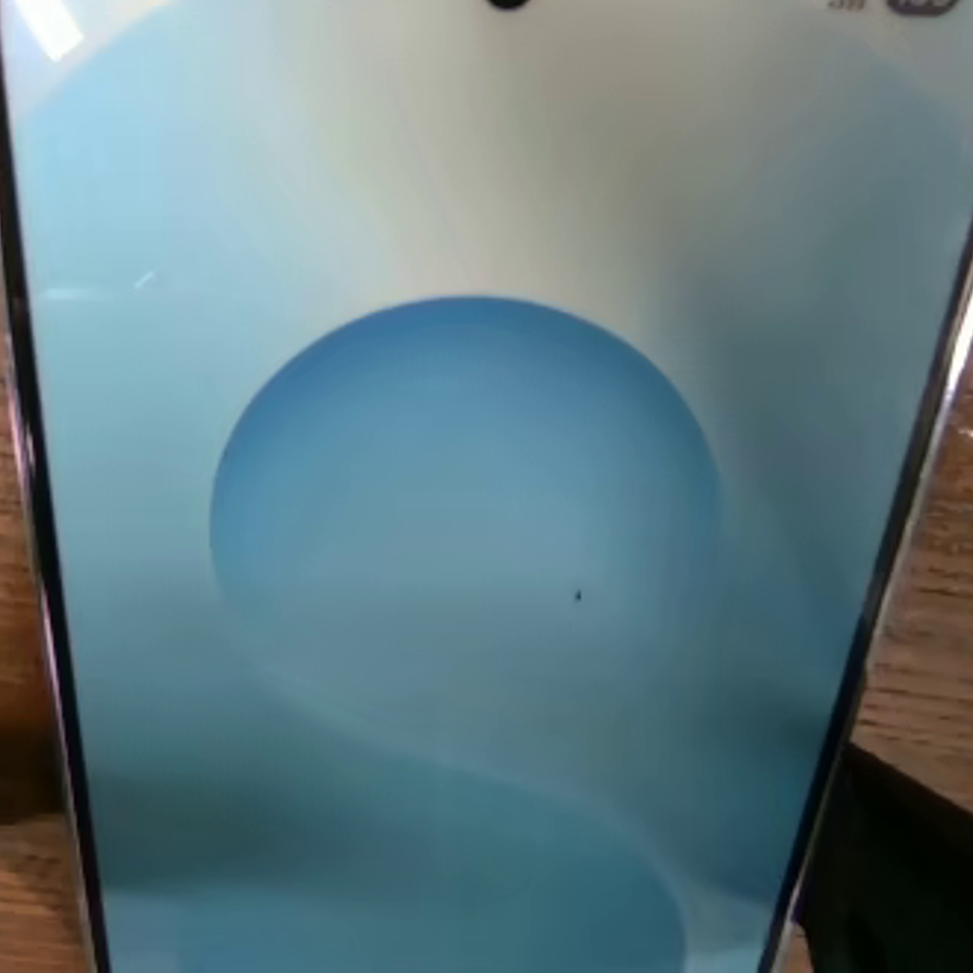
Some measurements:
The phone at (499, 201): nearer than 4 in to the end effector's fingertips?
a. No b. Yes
b
